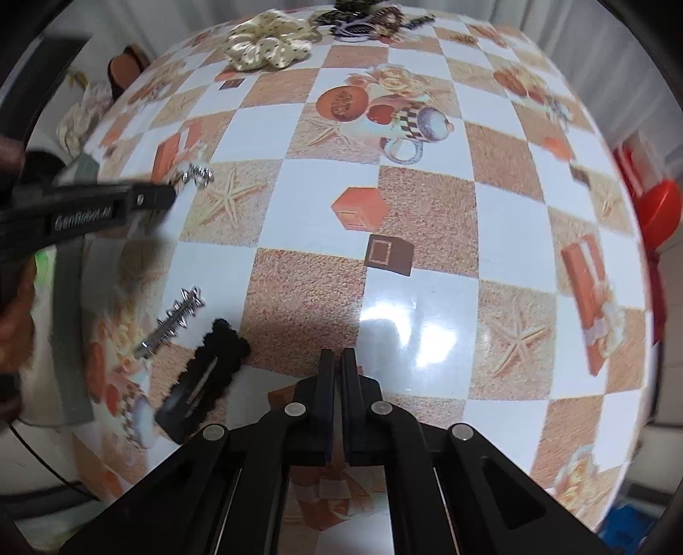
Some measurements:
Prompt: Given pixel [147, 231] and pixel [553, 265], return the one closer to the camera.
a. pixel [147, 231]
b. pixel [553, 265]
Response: b

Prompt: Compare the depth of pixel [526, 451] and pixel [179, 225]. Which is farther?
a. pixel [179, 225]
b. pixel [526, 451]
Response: a

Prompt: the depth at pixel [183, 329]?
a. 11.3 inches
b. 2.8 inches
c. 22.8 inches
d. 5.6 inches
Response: d

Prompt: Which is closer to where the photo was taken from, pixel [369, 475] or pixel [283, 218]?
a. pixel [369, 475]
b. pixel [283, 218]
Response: a

